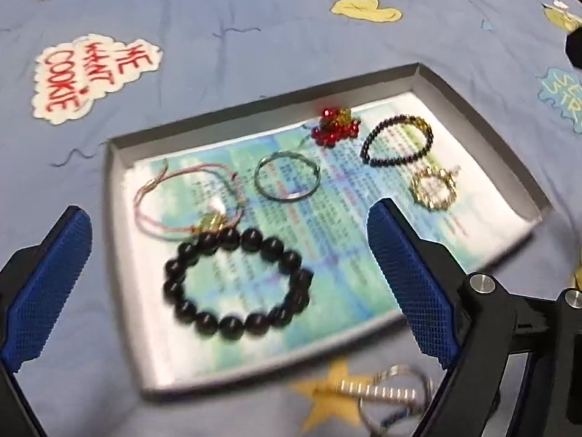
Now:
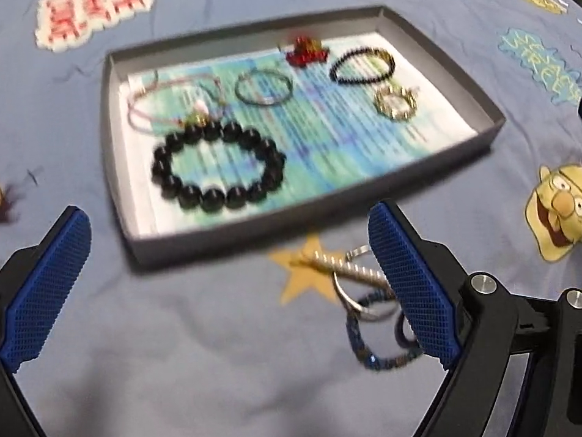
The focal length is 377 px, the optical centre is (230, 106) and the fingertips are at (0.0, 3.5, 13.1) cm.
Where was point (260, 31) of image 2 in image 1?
[282, 105]
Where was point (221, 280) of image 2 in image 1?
[240, 412]
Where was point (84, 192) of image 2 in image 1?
[89, 310]
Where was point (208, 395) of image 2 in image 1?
out of view
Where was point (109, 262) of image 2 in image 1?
[121, 394]
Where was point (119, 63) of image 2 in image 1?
[124, 149]
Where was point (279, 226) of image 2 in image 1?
[304, 359]
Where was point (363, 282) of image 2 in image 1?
[390, 403]
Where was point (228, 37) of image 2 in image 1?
[246, 115]
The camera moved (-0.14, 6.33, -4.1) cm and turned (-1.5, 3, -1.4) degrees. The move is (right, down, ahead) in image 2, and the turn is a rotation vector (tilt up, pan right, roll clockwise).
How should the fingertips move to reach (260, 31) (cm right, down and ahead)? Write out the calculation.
In image 1: (282, 105)
Lens distortion: small
Without the rotation = (282, 105) rotated by (1.5, -3, 1.4) degrees = (262, 96)
Parallax in y = 96 − 31 = 65 px
Pixels from centre = 96 − 106 = -10 px
Depth = (focal length × move down − pixels from centre × move ahead) ÷ parallax = (377 × 6.33 − (-10) × (-4.1)) ÷ 65 = (2386.41 − 41) ÷ 65 = 2345.41 ÷ 65 = 36.1 cm
Right of the camera = (x − centre x) × depth ÷ focal length = (260 − 230) × 36.1 ÷ 377 = 2.9 cm
Down from the camera = (y − centre y) × depth ÷ focal length = (31 − 106) × 36.1 ÷ 377 = -7.2 cm
From the fingertips = (right, down, depth) − fingertips = (2.9, -7.2, 36.1) − (0.0, 3.5, 13.1) = (2.9, -10.7, 23.0) cm
Between the fingers? no
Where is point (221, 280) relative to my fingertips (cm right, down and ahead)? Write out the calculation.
In image 1: (240, 412)
Lens distortion: too large to triangulate
Depth ≈ 20.2 cm
Right of the camera ≈ -0.6 cm
Down from the camera ≈ 10.1 cm
From the fingertips = (right, down, depth) − fingertips = (-0.6, 10.1, 20.2) − (0.0, 3.5, 13.1) = (-0.6, 6.6, 7.1) cm
Between the fingers? no
